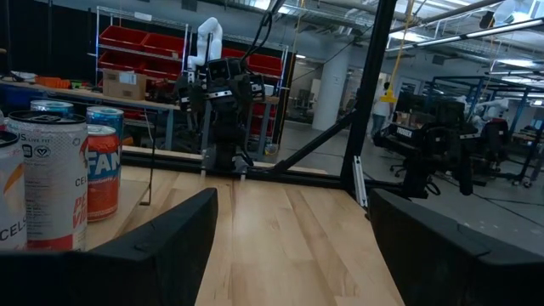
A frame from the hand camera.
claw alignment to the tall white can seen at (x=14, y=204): 18.0 centimetres left; 3.5 centimetres down
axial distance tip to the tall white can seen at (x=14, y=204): 5.9 centimetres
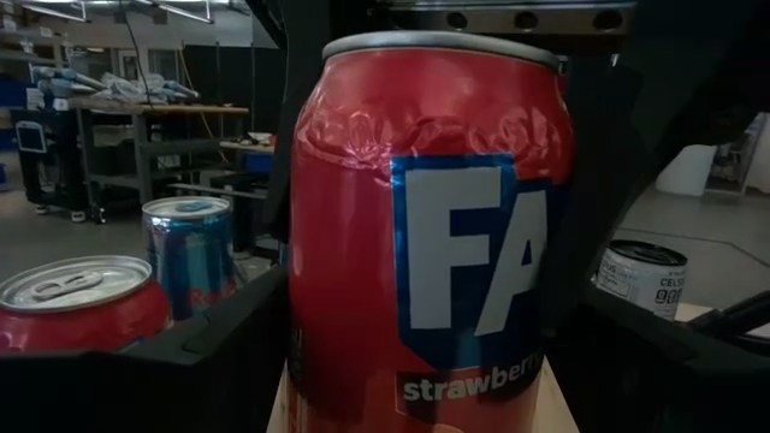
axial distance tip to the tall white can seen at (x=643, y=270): 16.1 centimetres
